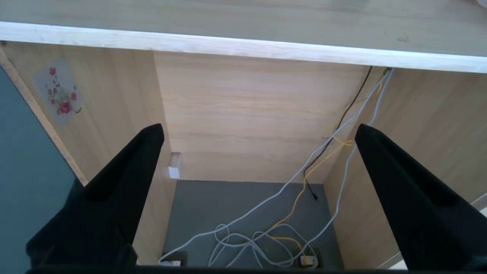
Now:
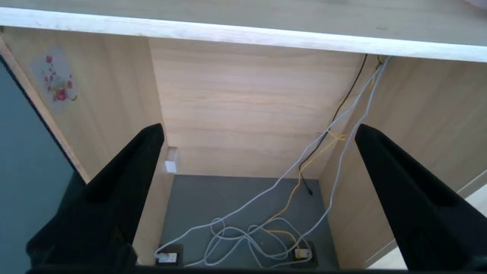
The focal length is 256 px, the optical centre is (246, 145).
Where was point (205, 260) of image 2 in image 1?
[209, 267]
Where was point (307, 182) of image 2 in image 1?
[311, 187]
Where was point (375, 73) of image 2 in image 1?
[383, 78]
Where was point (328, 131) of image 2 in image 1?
[334, 136]
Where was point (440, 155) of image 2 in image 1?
[452, 164]
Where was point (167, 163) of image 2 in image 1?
[170, 169]
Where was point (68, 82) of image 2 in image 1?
[72, 94]
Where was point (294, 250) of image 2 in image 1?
[300, 257]
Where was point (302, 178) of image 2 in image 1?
[307, 183]
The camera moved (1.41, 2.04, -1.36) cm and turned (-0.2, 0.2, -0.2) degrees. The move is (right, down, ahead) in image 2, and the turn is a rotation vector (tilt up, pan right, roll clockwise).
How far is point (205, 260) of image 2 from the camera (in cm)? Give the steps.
In image 1: (209, 267)
Lens distortion: small
With the camera's turn undone = (209, 267) rotated by (0.2, -0.2, 0.2) degrees = (208, 266)
Parallax in y = 266 - 260 = 6 px, too small to triangulate
Depth by eye ≈ 107.9 cm
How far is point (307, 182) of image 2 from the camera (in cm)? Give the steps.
In image 1: (311, 187)
Lens distortion: small
With the camera's turn undone = (311, 187) rotated by (0.2, -0.2, 0.2) degrees = (310, 186)
Parallax in y = 186 - 182 = 4 px, too small to triangulate
Depth by eye ≈ 134.1 cm
